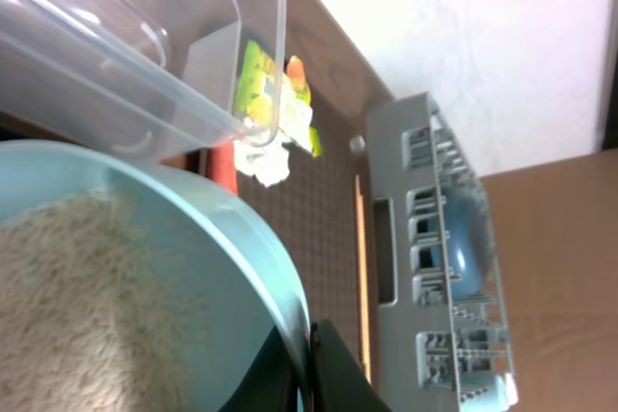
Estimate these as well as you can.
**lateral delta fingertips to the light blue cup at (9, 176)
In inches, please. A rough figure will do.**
It's 4 inches to the left.

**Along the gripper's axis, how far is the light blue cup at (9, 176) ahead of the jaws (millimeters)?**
38 millimeters.

